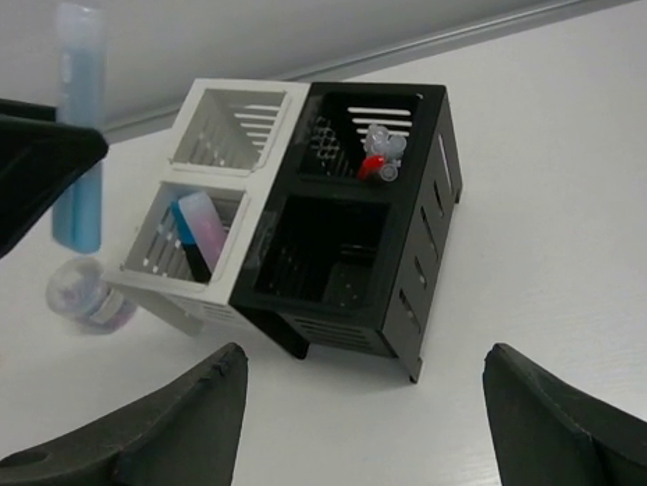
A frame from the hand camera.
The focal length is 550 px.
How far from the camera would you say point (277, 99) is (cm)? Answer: about 44.4 cm
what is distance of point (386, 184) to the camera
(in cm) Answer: about 36.2 cm
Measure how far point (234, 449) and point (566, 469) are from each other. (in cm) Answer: about 8.2 cm
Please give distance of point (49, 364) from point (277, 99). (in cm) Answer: about 33.9 cm
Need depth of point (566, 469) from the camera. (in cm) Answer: about 8.2 cm
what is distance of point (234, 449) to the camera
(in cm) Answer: about 13.5 cm
